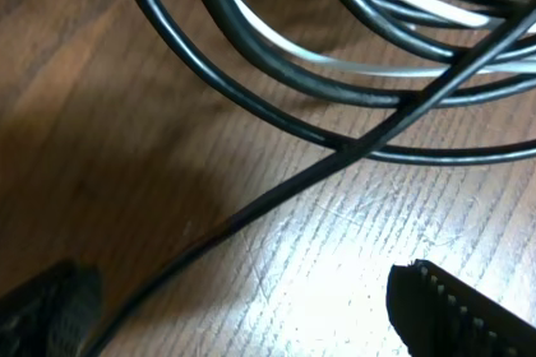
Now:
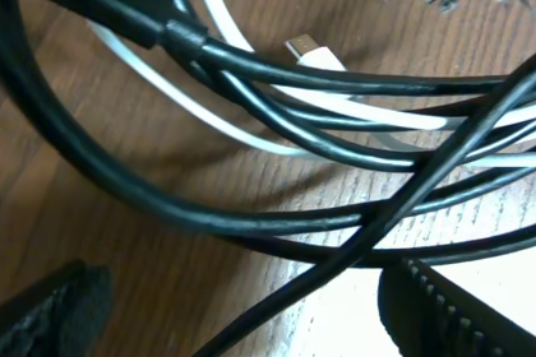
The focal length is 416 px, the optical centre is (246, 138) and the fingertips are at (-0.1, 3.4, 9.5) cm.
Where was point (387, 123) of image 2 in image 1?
[438, 14]
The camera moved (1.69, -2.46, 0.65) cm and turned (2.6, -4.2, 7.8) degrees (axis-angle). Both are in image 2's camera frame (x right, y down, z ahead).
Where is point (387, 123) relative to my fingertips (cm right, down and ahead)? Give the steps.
In image 1: (438, 14)
Lens distortion: small
With the camera's turn undone = (438, 14) rotated by (-2.6, 4.2, -7.8) degrees = (455, 3)
Parallax in y = 3 - 123 = -120 px
Pixels from centre = 3 - 138 = -135 px
Depth = (focal length × move down - pixels from centre × move ahead) / parallax = (416 × (-2.46) - (-135) × 0.65) / (-120) = (-1023.36 - (-87.75)) / (-120) = -935.61 / (-120) = 7.8 cm
Right of the camera = (x - centre x) × depth / focal length = (387 - 246) × 7.8 / 416 = 2.6 cm
Down from the camera = (y - centre y) × depth / focal length = (123 - 138) × 7.8 / 416 = -0.3 cm
Offset = (right, down, depth) - fingertips = (2.6, -0.3, 7.8) - (-0.1, 3.4, 9.5) = (2.7, -3.7, -1.7) cm
Is that point where the fingertips would close? no
